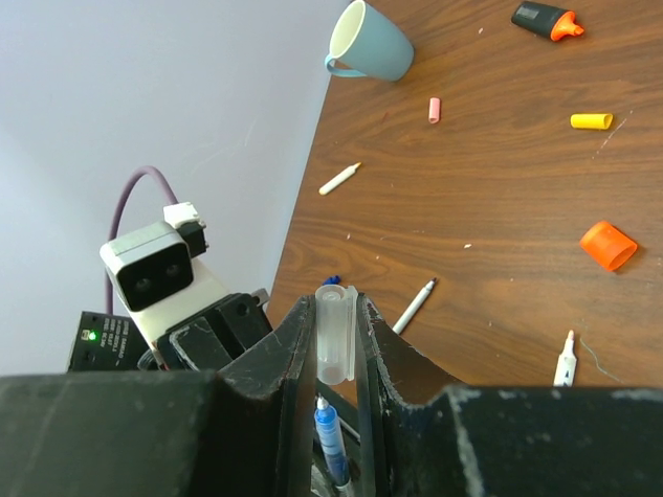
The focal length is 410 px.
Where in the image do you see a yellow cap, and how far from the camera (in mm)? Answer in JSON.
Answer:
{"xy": [590, 120], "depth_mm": 344}

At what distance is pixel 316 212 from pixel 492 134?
0.364 meters

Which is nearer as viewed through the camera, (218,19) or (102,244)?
(102,244)

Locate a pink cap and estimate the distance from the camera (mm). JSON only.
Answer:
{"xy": [435, 111], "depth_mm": 523}

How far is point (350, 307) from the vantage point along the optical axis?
0.140m

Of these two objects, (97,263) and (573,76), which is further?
(97,263)

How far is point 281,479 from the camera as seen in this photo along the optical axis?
0.062 m

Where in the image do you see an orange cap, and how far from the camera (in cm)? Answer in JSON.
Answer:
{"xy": [610, 245], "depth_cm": 30.0}

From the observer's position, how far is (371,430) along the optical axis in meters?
0.075

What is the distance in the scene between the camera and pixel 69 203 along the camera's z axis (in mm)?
673

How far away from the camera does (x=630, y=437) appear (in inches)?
1.22

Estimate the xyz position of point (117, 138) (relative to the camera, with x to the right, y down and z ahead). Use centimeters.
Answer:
(-35.8, -18.4, 69.6)

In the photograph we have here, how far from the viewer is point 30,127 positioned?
63.7cm

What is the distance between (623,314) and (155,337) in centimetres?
32.4

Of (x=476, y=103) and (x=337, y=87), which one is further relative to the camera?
(x=337, y=87)

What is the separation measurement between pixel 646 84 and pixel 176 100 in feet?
2.231

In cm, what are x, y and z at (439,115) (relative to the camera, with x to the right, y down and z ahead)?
(13.7, -16.9, 52.1)

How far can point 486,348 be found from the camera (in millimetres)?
384

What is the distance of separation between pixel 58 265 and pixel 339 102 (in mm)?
560

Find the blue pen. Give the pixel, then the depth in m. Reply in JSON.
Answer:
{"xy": [330, 436], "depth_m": 0.172}

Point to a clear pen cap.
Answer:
(335,332)

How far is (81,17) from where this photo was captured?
65.4 cm
